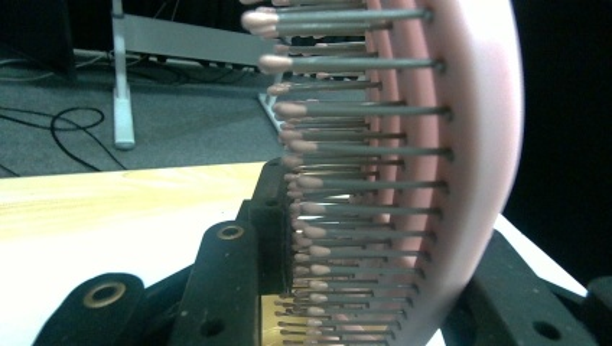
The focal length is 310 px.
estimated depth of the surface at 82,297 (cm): 6
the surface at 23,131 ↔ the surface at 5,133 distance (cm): 5
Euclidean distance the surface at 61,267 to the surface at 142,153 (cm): 114
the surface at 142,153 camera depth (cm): 125
